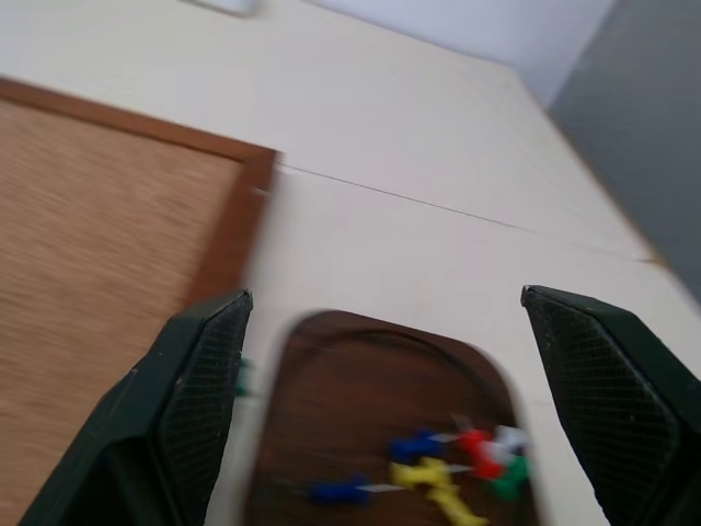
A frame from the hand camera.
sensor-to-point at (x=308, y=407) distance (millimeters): 138
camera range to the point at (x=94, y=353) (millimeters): 126
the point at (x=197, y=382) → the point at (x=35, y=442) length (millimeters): 71
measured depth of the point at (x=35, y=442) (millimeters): 106
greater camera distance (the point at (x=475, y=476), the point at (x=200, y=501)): point at (x=475, y=476)
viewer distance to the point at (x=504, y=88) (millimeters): 481
